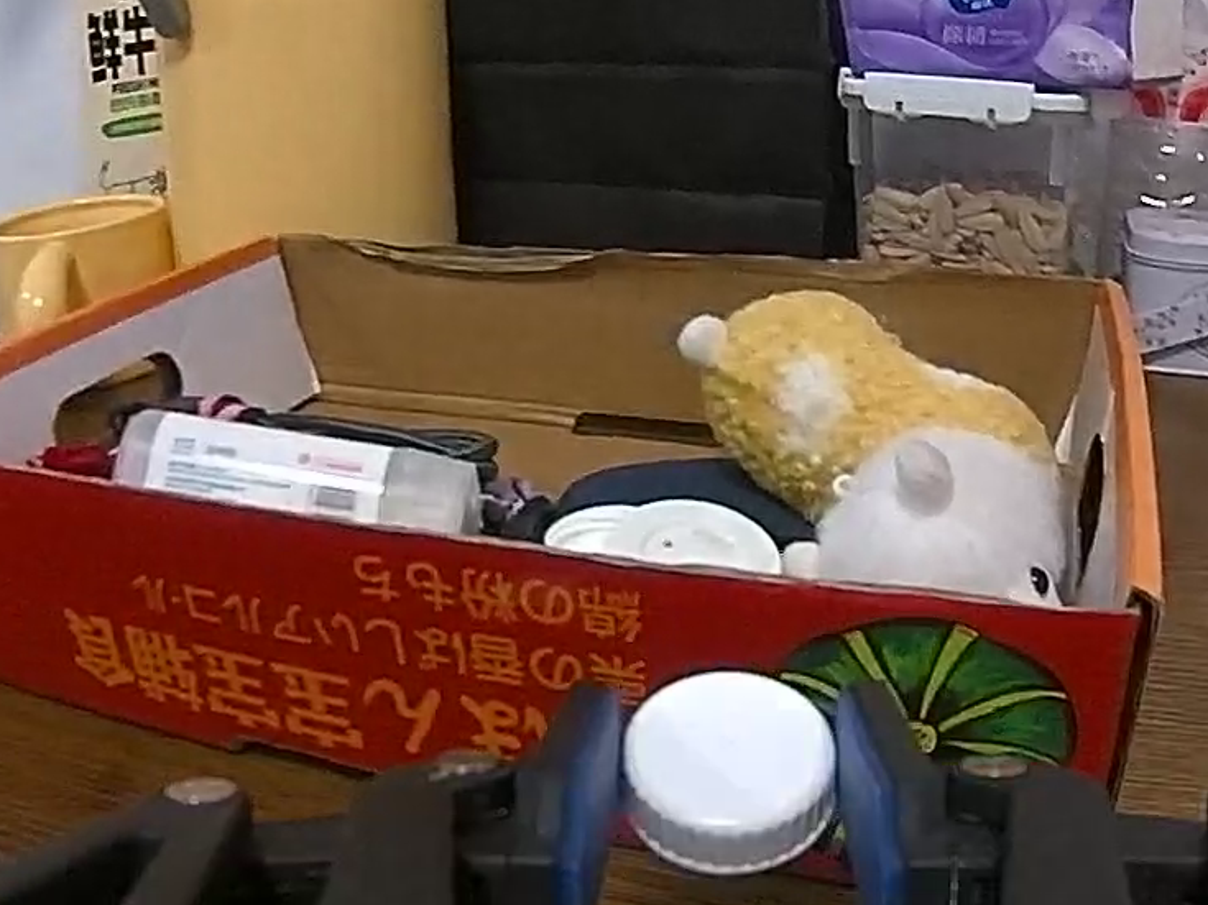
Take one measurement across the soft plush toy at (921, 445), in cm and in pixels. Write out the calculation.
Actual size ≈ 9.0 cm
Edges: (710, 425), (1052, 459)
Size in pixels = √((1052 - 710)² + (459 - 425)²) = 344 px
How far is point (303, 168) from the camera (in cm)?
49.7
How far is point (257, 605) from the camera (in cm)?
23.7
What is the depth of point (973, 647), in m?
0.198
